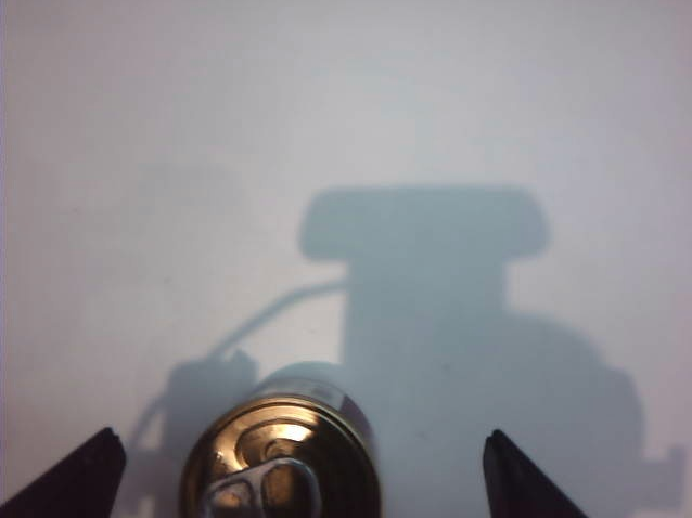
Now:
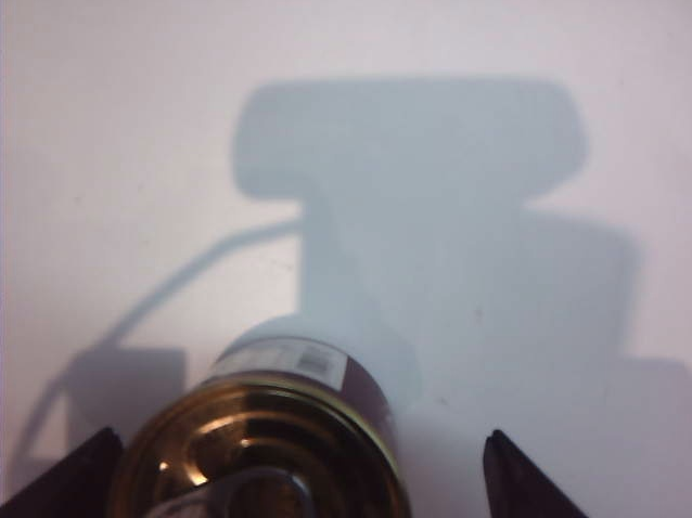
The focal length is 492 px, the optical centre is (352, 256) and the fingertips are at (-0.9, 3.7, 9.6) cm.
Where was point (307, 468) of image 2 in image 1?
[316, 463]
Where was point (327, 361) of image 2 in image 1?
[330, 394]
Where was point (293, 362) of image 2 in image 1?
[308, 391]
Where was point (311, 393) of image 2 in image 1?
[321, 409]
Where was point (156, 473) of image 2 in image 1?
[214, 459]
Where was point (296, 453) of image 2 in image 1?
[309, 451]
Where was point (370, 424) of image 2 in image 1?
[360, 433]
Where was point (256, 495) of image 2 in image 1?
[280, 478]
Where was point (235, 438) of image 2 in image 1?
[269, 438]
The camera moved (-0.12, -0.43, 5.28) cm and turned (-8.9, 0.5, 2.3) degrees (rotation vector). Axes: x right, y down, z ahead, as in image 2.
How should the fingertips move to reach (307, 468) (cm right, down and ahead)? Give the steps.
In image 1: (316, 463)
Lens distortion: small
Corrected for the turn = (316, 463) rotated by (8.9, -0.5, -2.3) degrees = (320, 379)
Shift in y = 379 - 468 = -89 px
Pixels from centre = 379 - 256 = 123 px
Depth = (focal length · move down - pixels from centre · move ahead) / shift = (492 · (-0.43) - 123 · 5.28) / (-89) = (-211.56 - 649.44) / (-89) = -861 / (-89) = 9.7 cm
Right of the camera = (x - centre x) · depth / focal length = (307 - 352) · 9.7 / 492 = -0.9 cm
Down from the camera = (y - centre y) · depth / focal length = (468 - 256) · 9.7 / 492 = 4.2 cm
Offset = (right, down, depth) - fingertips = (-0.9, 4.2, 9.7) - (-0.9, 3.7, 9.6) = (0.0, 0.5, 0.1) cm
Is that point where the fingertips would close? yes
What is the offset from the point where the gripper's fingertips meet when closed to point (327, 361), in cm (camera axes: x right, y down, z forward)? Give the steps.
In image 1: (330, 394)
Lens distortion: small
Corrected for the turn = (330, 394) rotated by (8.9, -0.5, -2.3) degrees = (330, 315)
Shift in y = 315 - 361 = -46 px
Pixels from centre = 315 - 256 = 59 px
Depth = (focal length · move down - pixels from centre · move ahead) / shift = (492 · (-0.43) - 59 · 5.28) / (-46) = (-211.56 - 311.52) / (-46) = -523.08 / (-46) = 11.4 cm
Right of the camera = (x - centre x) · depth / focal length = (327 - 352) · 11.4 / 492 = -0.6 cm
Down from the camera = (y - centre y) · depth / focal length = (361 - 256) · 11.4 / 492 = 2.4 cm
Offset = (right, down, depth) - fingertips = (-0.6, 2.4, 11.4) - (-0.9, 3.7, 9.6) = (0.3, -1.3, 1.8) cm
Is that point where the fingertips would close? no
